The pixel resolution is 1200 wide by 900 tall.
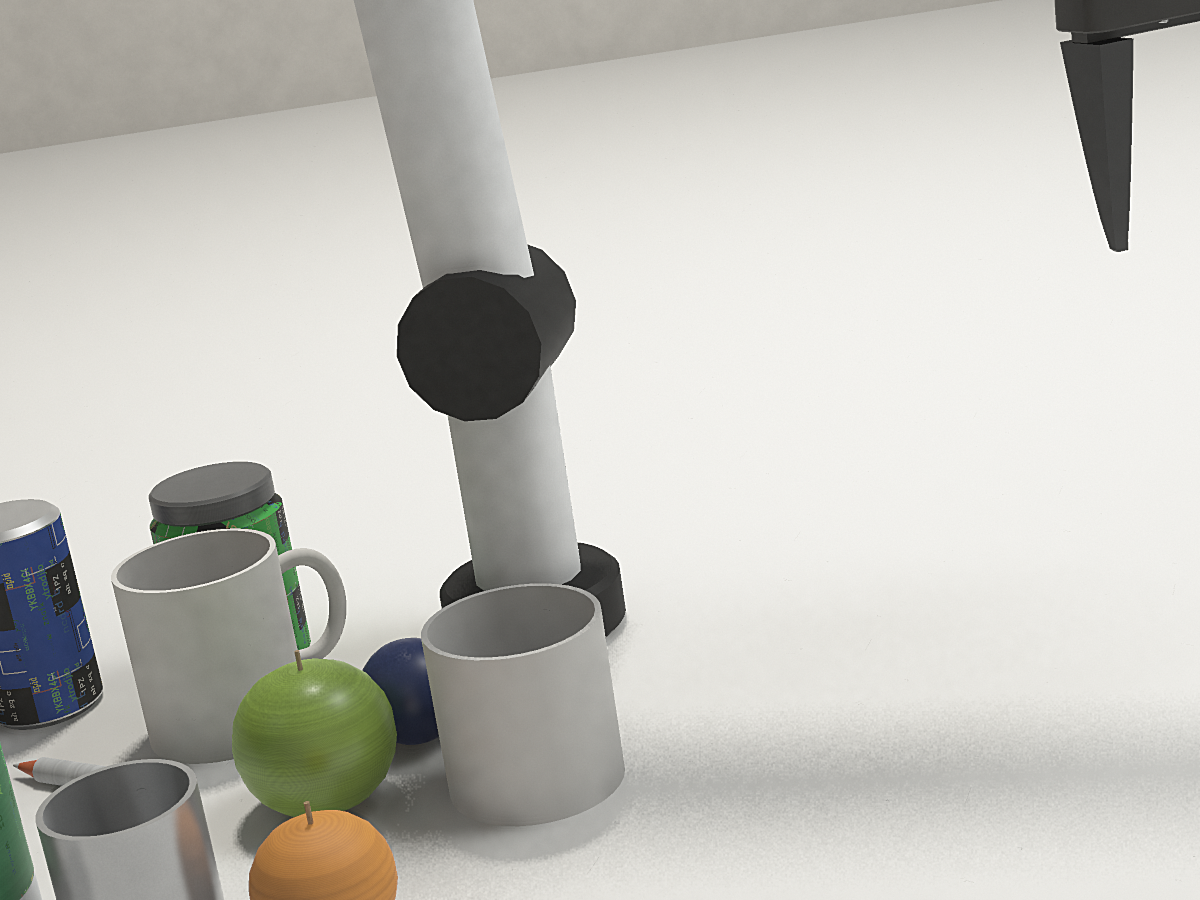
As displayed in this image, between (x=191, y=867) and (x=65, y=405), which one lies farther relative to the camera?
(x=65, y=405)

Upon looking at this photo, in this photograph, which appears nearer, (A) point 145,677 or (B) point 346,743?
(B) point 346,743

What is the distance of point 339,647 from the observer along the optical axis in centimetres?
111.5

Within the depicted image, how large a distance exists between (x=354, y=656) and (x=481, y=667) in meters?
0.263

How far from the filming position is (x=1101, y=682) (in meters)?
0.937

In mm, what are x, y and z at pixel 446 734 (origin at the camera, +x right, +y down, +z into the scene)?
(-75, 138, 886)

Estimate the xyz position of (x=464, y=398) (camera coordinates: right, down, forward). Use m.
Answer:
(-0.075, -0.029, 1.014)

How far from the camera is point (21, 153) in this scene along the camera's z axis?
149.63 inches

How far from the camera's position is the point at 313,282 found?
84.86 inches

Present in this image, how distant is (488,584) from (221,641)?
171 millimetres

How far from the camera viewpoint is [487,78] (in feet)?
3.268

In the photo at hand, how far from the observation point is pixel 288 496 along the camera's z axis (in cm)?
140.7

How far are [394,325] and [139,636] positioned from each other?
946 millimetres

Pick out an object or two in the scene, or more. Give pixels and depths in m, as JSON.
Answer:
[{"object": "mug", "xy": [211, 631], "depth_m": 0.967}]

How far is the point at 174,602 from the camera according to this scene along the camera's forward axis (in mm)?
960

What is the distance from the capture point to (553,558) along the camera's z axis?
1.063m

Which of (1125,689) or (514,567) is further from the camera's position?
(514,567)

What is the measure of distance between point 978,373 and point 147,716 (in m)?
0.749
